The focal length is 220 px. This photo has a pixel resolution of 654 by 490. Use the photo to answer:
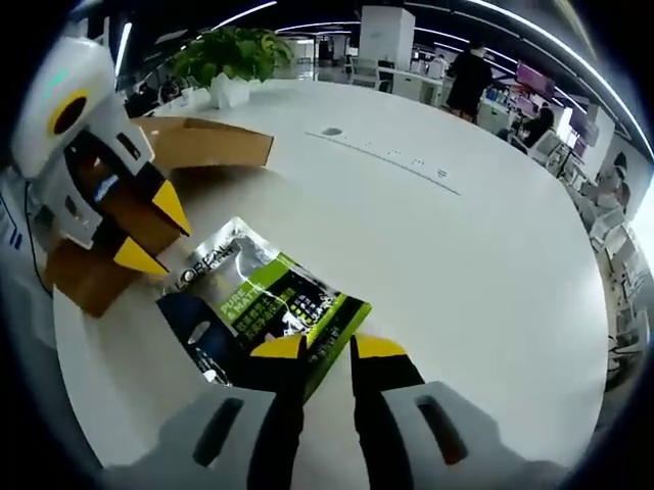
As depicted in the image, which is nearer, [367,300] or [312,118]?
[367,300]

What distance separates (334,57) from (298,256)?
6.39m

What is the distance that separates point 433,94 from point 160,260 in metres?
3.36

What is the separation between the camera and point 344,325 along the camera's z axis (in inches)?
5.57

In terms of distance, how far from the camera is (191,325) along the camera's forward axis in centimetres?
13.6

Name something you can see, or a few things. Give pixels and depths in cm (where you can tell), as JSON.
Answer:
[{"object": "potted plant", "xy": [230, 56]}, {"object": "round white table", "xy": [480, 255], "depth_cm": 19.1}]

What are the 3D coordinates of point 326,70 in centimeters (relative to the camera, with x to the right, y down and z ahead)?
(-3.0, -435.1, 422.0)

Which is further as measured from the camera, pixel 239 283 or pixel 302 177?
pixel 302 177

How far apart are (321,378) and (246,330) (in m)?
0.06

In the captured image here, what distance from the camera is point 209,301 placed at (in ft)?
0.49

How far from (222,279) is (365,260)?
12.4cm

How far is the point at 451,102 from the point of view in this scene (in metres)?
1.76

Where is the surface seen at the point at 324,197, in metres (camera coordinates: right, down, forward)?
(-0.004, -0.049, 0.239)

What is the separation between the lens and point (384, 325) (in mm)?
148

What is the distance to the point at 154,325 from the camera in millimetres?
132

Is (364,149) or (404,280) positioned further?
(364,149)

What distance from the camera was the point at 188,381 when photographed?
108 mm

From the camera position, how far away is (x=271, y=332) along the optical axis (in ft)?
0.45
